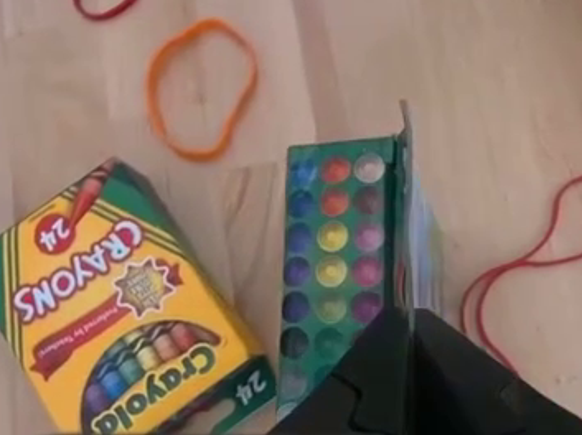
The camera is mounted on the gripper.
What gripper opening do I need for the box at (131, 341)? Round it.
roughly 0.07m
